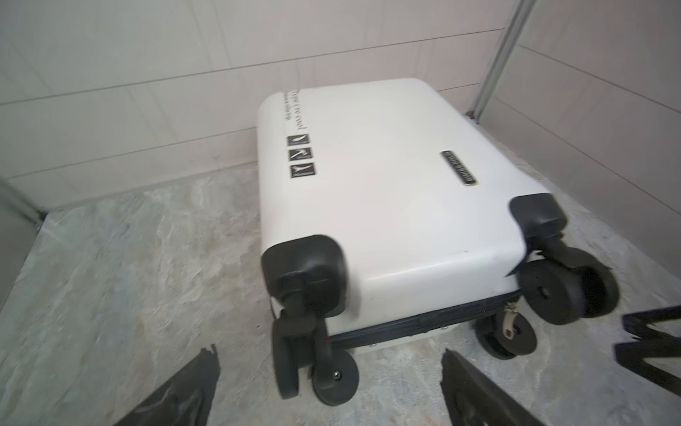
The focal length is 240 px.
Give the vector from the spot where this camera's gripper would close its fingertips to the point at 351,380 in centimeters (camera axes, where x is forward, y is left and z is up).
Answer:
(22.2, -3.0, -14.1)

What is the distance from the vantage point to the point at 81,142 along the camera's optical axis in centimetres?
49.1

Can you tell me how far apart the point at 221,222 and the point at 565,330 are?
634mm

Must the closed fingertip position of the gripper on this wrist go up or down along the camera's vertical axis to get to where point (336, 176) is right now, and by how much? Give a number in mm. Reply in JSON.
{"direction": "up", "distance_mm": 101}

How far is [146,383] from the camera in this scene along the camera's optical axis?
0.331m

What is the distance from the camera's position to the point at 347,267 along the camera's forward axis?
198 mm

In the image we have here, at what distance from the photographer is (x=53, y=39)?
0.386 metres

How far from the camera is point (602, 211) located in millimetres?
555

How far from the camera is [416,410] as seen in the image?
0.314 m

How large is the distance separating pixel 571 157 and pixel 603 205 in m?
0.124

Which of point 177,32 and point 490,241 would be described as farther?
point 177,32

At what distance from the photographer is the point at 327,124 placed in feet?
1.073

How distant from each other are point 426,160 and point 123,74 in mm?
558

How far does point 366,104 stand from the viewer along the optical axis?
36.4 centimetres

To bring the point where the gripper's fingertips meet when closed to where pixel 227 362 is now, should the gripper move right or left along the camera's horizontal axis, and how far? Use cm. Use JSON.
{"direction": "left", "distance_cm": 14.7}

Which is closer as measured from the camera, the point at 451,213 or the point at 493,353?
the point at 451,213

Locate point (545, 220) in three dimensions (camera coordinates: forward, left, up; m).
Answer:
(0.221, -0.202, 0.004)

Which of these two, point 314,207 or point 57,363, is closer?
point 314,207

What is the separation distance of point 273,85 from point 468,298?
0.551 meters

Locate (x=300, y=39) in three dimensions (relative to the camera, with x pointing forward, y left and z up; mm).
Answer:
(504, 62, 368)

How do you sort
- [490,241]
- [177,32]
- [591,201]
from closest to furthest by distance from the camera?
1. [490,241]
2. [177,32]
3. [591,201]

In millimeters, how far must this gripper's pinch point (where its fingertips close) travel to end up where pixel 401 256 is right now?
129

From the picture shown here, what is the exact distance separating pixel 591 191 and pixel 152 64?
3.237ft

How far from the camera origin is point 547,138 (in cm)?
62.4

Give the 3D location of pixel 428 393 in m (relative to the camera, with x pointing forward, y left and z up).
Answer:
(0.325, -0.136, -0.214)

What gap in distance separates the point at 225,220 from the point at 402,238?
1.342 ft

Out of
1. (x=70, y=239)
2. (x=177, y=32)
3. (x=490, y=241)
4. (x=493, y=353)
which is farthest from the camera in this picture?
(x=70, y=239)
